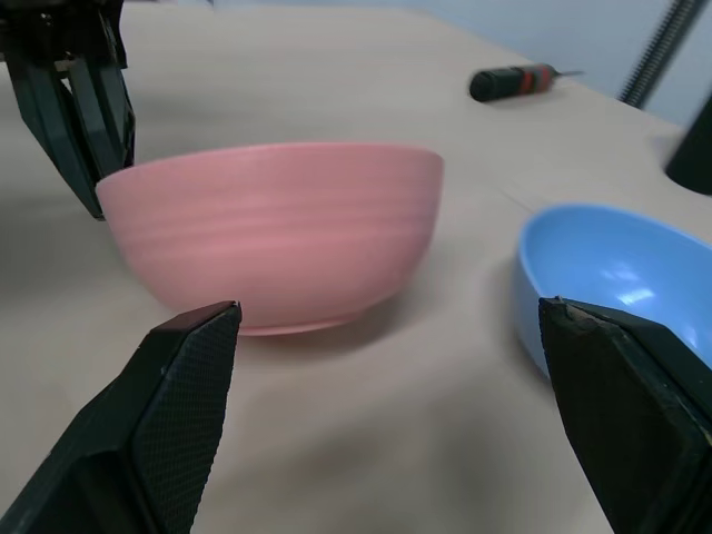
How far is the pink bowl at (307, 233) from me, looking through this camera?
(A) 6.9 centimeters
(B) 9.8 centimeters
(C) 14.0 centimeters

C

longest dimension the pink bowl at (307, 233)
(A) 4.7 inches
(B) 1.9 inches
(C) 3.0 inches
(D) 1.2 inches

A

